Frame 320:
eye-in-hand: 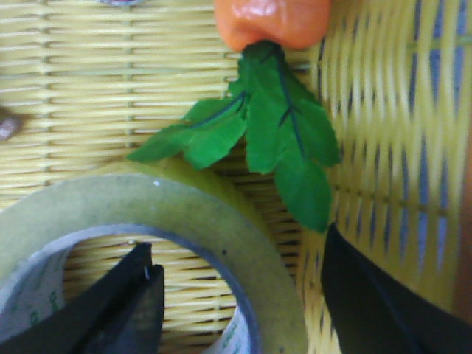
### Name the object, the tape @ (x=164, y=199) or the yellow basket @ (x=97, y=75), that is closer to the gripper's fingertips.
tape

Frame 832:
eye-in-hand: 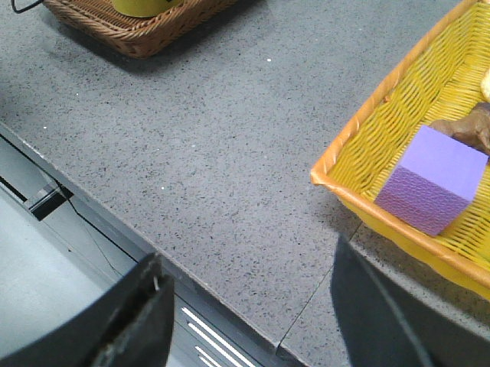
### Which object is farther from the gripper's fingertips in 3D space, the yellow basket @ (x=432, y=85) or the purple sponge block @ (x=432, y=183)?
yellow basket

